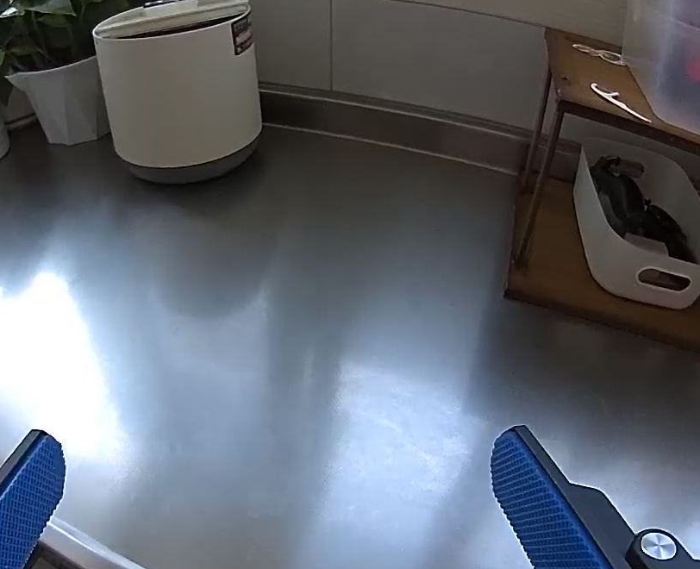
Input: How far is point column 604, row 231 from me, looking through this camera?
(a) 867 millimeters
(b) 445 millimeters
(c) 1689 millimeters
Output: b
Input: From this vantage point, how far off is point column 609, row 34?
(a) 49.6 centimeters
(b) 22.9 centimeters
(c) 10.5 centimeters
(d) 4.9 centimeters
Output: a
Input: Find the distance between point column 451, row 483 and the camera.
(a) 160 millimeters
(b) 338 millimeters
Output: b
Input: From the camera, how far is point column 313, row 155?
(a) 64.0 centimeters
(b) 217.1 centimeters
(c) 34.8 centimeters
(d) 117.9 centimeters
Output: a
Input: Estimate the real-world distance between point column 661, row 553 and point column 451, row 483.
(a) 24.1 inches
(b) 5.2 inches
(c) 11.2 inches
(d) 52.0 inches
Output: c
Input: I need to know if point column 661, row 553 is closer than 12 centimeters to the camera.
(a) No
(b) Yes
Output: b
